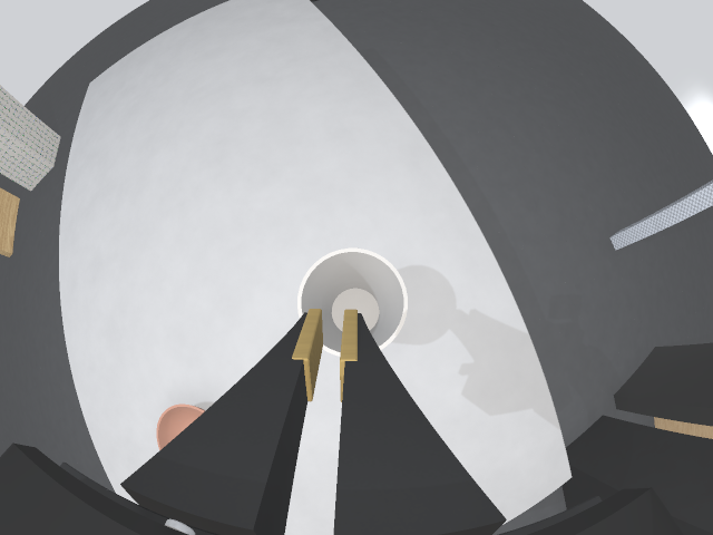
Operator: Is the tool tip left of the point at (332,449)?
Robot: Nope
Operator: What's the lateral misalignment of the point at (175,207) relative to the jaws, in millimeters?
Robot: 244 mm to the left
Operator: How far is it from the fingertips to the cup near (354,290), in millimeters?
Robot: Roughly 178 mm
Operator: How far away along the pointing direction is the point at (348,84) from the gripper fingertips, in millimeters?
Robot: Roughly 333 mm
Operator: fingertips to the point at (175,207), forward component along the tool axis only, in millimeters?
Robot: Roughly 235 mm
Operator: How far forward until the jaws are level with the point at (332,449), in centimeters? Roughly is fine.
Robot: Roughly 9 cm
